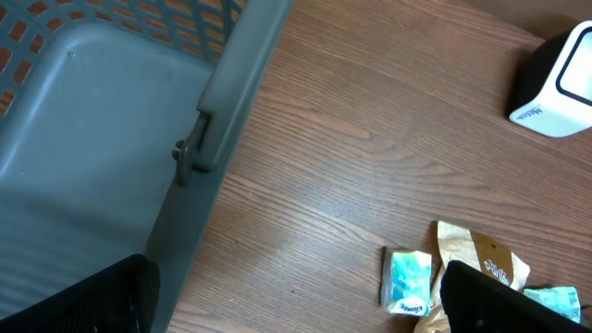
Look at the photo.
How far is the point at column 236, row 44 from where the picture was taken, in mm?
108 millimeters
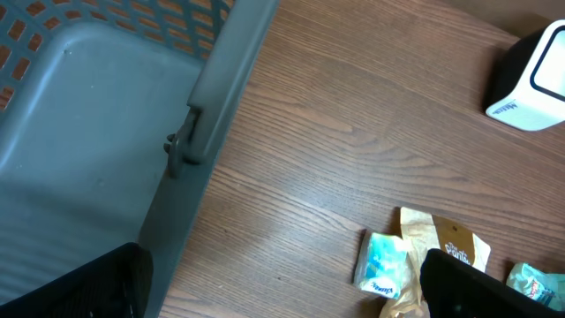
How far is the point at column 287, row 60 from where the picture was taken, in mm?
408 millimeters
